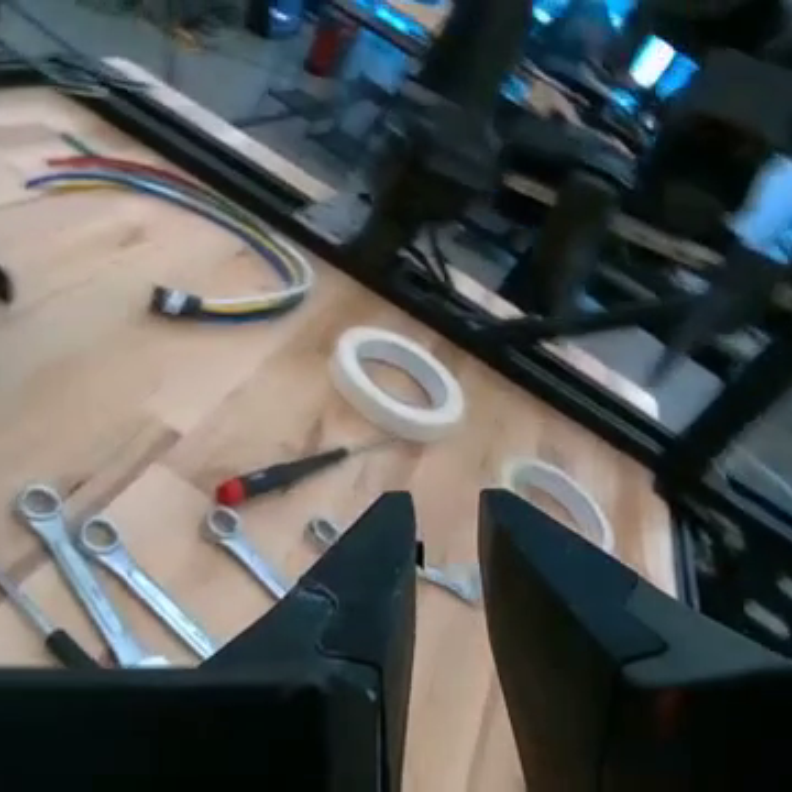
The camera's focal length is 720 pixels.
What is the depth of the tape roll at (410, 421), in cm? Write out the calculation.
Real size ≈ 11.4 cm
Edges: (344, 332), (445, 433)
Size in the image = √((445 − 344)² + (433 − 332)²) = 143 px
Distance = focal length × real size ÷ size in the image = 720 × 11.4 ÷ 143 = 57.4 cm
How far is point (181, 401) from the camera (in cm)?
44.3
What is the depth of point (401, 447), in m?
0.522
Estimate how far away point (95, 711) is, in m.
0.035
